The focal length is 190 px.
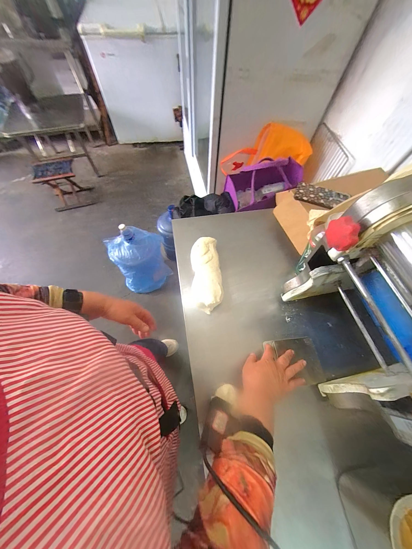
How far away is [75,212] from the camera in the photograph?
167.2 cm

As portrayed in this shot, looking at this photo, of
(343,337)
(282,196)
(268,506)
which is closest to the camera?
(268,506)

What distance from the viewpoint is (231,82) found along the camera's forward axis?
78.0 centimetres

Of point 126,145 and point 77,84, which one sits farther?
point 126,145

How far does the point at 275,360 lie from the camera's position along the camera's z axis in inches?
16.16

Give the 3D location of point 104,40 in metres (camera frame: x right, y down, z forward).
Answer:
(-0.672, -1.550, 1.255)

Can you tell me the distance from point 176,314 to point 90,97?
2.086 metres

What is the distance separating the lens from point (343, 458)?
1.308 ft

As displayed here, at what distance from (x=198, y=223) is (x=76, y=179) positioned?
1829 mm

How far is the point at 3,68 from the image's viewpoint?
1.283 m

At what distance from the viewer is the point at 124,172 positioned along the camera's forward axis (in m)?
2.059

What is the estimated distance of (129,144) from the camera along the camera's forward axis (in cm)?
202.5

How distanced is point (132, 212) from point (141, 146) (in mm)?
929

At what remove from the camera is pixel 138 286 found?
1.317m

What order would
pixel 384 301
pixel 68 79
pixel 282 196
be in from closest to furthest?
pixel 384 301
pixel 282 196
pixel 68 79

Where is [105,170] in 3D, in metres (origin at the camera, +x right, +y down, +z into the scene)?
(-1.094, -1.124, 2.056)

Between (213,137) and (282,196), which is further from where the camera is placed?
(213,137)

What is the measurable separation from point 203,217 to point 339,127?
2.717ft

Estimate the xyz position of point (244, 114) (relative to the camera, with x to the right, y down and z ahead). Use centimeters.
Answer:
(18.4, -76.9, 91.1)

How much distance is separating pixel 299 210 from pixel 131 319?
0.579 metres

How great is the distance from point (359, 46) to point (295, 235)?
0.860 m

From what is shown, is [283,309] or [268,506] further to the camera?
[283,309]

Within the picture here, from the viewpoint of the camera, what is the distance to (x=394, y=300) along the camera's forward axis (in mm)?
368
